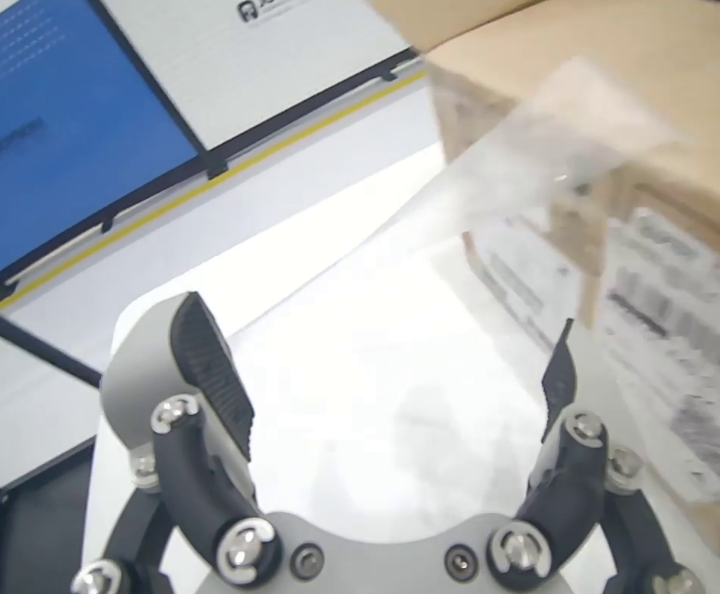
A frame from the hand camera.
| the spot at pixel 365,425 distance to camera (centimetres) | 25 |
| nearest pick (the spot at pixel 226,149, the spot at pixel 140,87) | spot at pixel 140,87 |
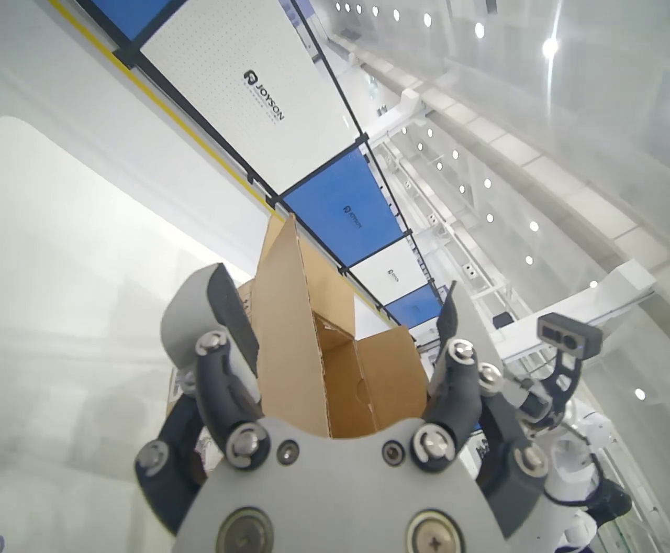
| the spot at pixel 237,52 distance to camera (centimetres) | 169 |
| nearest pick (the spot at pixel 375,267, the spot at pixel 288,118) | spot at pixel 288,118 |
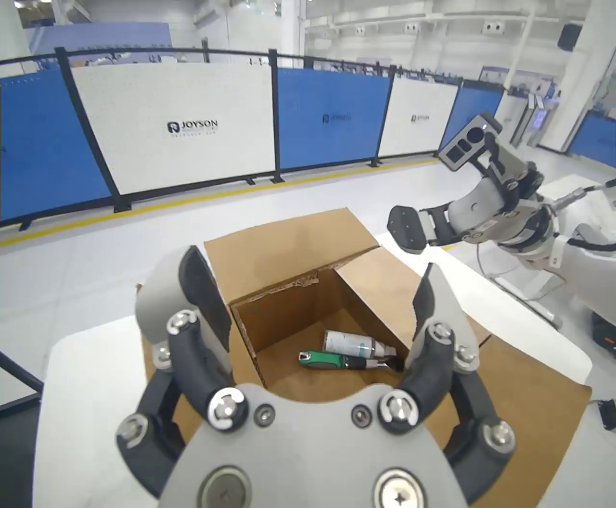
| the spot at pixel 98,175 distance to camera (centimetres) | 178 |
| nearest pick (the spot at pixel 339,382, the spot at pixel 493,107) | spot at pixel 339,382 |
